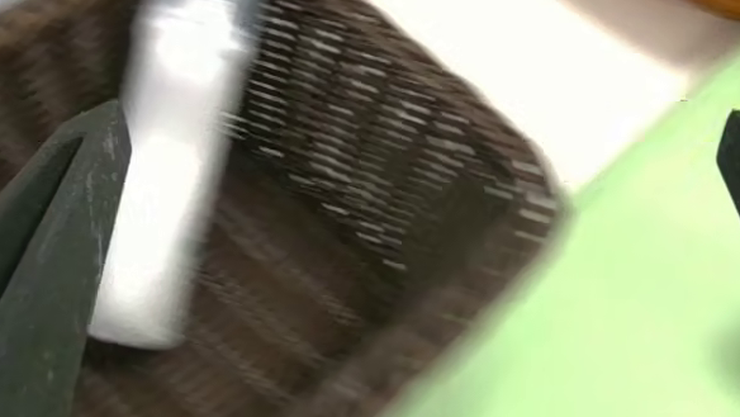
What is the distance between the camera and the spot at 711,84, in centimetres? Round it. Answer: It's roughly 43 centimetres from the lens.
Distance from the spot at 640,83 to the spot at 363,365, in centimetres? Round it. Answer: Straight line: 27 centimetres.
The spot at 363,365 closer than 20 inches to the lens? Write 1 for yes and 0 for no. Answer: 1
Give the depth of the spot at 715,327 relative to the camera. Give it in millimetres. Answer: It's 357 millimetres away.
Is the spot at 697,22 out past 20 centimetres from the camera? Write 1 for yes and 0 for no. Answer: 1
